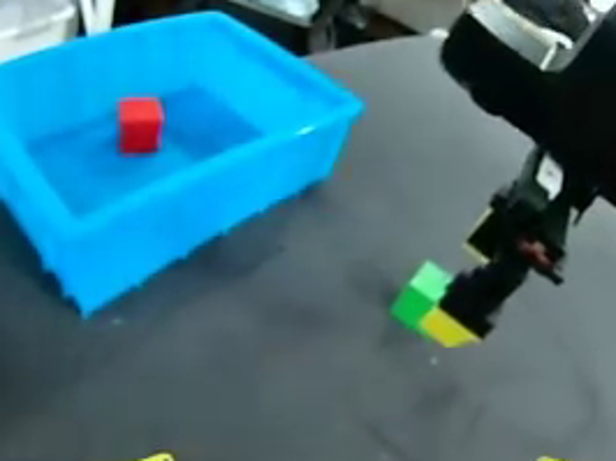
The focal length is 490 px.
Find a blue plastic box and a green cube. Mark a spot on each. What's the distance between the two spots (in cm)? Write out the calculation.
Blue plastic box: pixel (258, 123), depth ≈ 38.1 cm
Green cube: pixel (422, 290), depth ≈ 29.4 cm
Offset across the image ≈ 18.1 cm
Depth offset = 38.1 - 29.4 = 8.7 cm
Straight-line distance = √(offset across the image² + depth offset²) = √(18.1² + 8.7²) = 20.1 cm
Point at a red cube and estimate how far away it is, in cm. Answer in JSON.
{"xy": [140, 112], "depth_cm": 29.9}
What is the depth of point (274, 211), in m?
0.334
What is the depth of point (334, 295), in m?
0.306
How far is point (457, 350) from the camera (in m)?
0.315
